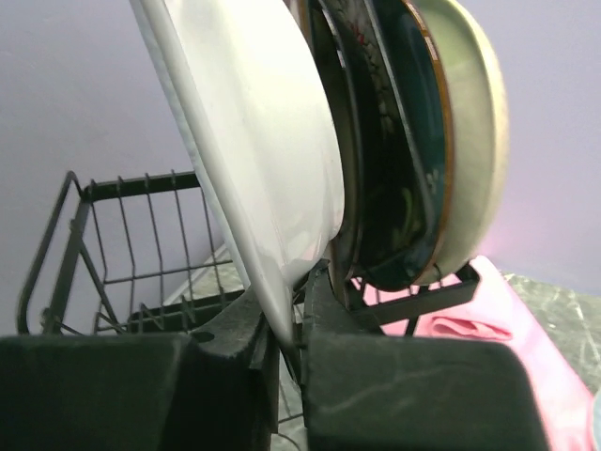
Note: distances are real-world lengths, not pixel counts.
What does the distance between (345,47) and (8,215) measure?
1.144ft

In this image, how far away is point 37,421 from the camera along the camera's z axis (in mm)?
29

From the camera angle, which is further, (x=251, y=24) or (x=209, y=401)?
(x=251, y=24)

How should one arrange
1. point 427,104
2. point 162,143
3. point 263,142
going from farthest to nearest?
point 162,143 → point 427,104 → point 263,142

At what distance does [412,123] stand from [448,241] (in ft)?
0.24

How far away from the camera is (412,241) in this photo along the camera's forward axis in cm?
19.2

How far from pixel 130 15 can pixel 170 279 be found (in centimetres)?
35.7

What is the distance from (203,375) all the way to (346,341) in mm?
19

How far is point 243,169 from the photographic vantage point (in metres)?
0.08

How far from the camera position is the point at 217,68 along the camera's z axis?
7.7 cm

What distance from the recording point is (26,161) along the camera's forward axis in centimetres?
34.3

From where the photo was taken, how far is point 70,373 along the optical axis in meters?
0.03

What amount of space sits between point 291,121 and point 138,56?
0.41m

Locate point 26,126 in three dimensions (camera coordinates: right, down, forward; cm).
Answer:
(-25.9, -9.0, 33.6)

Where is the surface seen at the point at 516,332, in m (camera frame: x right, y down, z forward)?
(0.277, 0.144, 0.485)

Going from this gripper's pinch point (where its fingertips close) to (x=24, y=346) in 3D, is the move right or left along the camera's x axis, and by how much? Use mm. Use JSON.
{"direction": "left", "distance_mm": 21}

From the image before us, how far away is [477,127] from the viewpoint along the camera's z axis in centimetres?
18.7

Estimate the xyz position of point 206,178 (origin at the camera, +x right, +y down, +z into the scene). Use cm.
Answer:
(-2.1, -0.9, 7.5)

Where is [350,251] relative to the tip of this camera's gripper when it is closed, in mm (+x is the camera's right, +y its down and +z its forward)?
(27, -4, 41)

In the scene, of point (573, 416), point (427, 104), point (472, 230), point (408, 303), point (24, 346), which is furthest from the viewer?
point (573, 416)

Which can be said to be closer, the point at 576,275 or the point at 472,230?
the point at 472,230

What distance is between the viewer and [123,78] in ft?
1.36

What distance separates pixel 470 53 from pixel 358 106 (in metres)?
0.07

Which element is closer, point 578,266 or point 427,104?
point 427,104

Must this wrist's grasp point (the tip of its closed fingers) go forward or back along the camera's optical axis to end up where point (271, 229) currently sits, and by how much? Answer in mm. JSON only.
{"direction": "back", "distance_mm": 55}

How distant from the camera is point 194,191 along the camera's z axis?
0.59 metres

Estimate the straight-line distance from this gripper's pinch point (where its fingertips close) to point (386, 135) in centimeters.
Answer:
8.1
